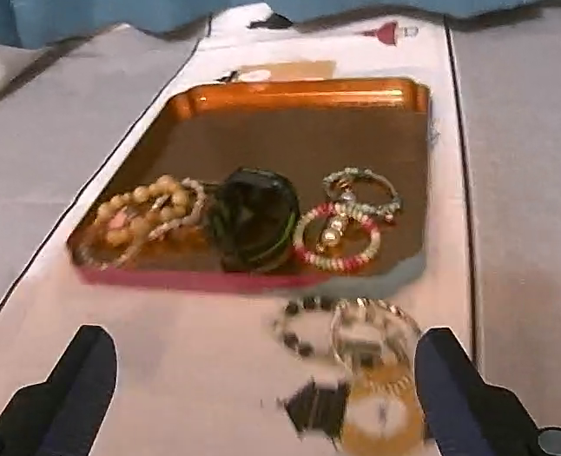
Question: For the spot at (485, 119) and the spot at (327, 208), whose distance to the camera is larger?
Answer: the spot at (485, 119)

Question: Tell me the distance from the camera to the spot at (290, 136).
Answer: 0.463 metres

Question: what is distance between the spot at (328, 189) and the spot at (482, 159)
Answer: 0.121 metres

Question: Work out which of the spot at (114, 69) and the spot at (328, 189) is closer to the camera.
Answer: the spot at (328, 189)

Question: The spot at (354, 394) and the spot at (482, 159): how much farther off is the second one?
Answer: 0.122 metres

